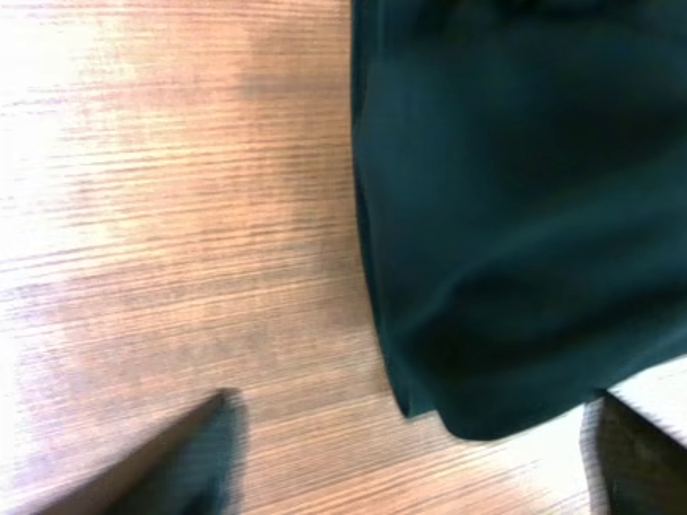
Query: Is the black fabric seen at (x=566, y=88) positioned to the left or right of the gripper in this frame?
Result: Right.
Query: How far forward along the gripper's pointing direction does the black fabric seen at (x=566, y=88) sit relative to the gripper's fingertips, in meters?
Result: Roughly 0.127 m.
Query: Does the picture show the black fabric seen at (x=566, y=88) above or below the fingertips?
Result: Above.
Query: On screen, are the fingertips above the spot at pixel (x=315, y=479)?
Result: Yes.
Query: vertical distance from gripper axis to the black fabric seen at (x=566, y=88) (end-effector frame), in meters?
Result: 0.036 m up.
